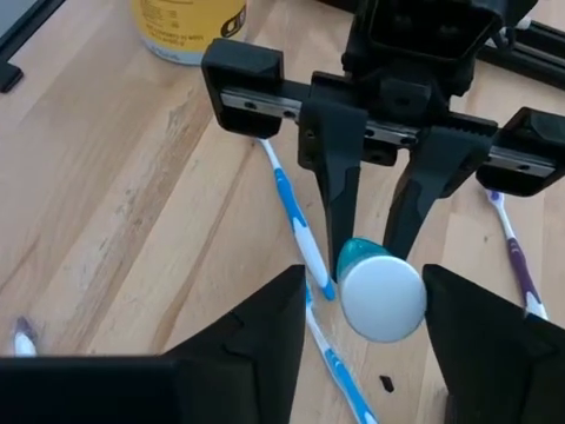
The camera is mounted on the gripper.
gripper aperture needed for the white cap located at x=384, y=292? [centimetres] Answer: Roughly 2.2 cm
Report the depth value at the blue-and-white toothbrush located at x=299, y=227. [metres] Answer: Roughly 0.308 m
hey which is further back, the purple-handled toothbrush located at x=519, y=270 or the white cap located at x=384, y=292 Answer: The purple-handled toothbrush
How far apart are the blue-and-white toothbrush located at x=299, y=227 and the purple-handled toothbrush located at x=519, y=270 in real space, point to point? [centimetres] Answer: Roughly 19.5 cm
